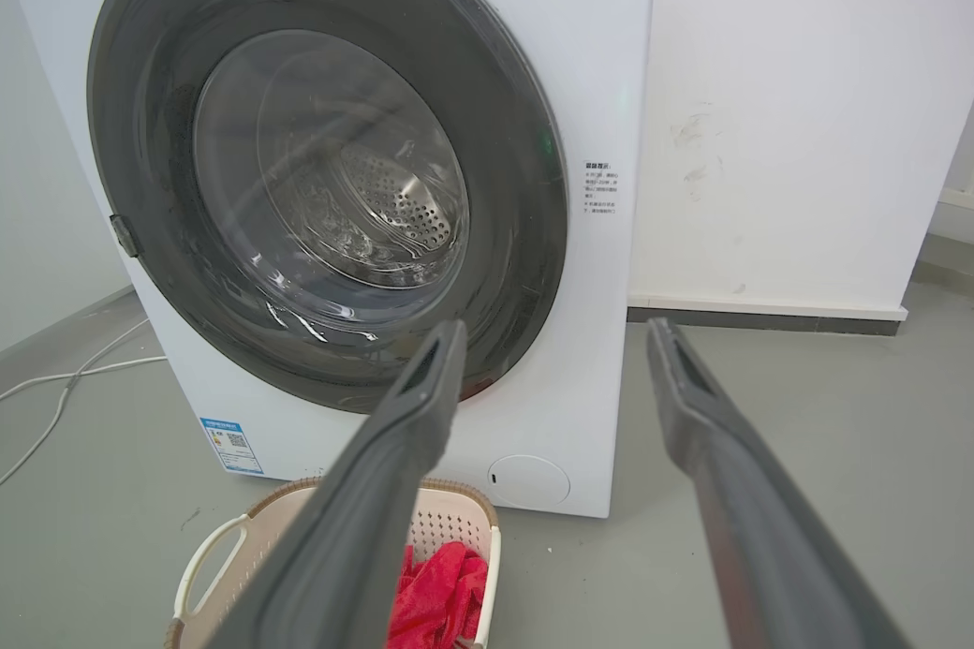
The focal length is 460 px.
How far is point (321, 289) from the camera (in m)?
0.578
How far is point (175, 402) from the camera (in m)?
0.931
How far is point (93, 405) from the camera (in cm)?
93.7
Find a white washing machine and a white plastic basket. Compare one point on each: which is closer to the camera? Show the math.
White washing machine: at (357, 132), depth ≈ 48.1 cm
White plastic basket: at (452, 509), depth ≈ 57.1 cm
Depths: 48.1 < 57.1
Answer: white washing machine
